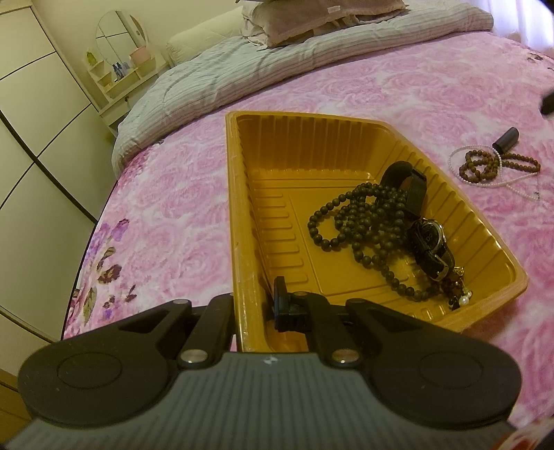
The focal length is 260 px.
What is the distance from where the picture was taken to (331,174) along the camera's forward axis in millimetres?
305

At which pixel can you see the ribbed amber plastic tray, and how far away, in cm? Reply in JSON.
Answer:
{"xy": [239, 194], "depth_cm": 16.4}

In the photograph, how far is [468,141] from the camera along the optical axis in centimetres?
28.6

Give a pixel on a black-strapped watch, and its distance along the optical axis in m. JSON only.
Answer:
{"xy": [428, 239], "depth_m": 0.196}

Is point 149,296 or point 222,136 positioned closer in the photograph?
point 149,296

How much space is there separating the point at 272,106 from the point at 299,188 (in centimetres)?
36.1

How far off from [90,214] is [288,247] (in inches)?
67.17

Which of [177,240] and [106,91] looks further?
[106,91]

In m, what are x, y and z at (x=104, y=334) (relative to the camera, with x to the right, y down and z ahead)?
(-0.050, 0.035, 0.060)

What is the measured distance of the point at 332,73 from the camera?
58.4 centimetres

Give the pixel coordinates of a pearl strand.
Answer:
(498, 167)

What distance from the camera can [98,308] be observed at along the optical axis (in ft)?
1.092

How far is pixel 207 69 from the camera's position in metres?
0.709

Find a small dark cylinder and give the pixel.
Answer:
(506,138)

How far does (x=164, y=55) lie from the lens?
156.7cm

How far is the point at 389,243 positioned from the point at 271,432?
204mm

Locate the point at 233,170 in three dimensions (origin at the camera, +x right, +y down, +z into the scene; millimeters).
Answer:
(-27, -36, 185)

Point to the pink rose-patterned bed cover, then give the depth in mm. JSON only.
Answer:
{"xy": [173, 208], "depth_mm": 431}

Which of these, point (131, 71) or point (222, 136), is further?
point (131, 71)

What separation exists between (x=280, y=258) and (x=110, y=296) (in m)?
0.313

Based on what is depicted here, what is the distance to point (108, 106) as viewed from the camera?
1.530 metres

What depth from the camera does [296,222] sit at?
0.241m
